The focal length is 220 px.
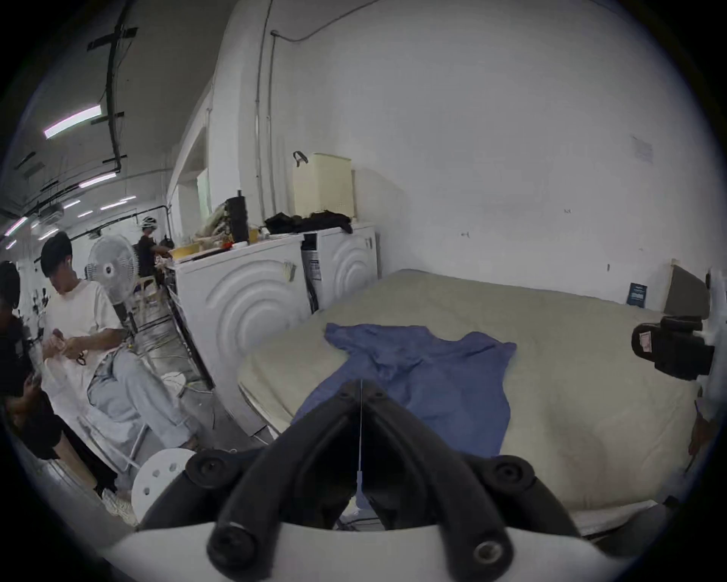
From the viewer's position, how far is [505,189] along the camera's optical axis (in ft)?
3.194

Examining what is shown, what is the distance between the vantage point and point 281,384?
534 millimetres

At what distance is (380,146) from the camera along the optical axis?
4.309 feet

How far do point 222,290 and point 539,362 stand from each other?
1.045 m

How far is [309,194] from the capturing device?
126.5 cm

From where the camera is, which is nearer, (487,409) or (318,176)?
(487,409)

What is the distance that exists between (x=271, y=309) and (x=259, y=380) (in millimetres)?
353

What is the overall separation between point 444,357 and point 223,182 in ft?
7.041

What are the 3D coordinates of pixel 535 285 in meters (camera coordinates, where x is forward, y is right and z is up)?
(1.024, 1.034, 0.041)

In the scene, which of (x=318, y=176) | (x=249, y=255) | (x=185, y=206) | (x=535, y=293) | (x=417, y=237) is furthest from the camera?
(x=185, y=206)

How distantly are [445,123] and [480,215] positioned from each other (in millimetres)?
635

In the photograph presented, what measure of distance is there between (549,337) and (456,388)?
1.458 feet

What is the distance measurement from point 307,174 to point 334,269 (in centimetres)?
67.6

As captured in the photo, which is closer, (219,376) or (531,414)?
(531,414)

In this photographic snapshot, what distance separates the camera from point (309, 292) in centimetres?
109.1

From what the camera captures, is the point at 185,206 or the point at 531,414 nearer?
the point at 531,414

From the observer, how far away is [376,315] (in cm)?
85.5

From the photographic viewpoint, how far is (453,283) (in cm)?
115.9

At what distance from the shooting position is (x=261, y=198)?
5.133 feet

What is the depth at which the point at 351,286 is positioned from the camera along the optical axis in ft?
4.220

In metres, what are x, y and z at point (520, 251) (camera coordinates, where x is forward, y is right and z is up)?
(1.036, 0.918, 0.236)

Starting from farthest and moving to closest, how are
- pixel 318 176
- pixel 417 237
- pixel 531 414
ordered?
pixel 417 237 > pixel 318 176 > pixel 531 414

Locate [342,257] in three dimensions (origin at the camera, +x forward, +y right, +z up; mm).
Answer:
(1181, -120, 192)
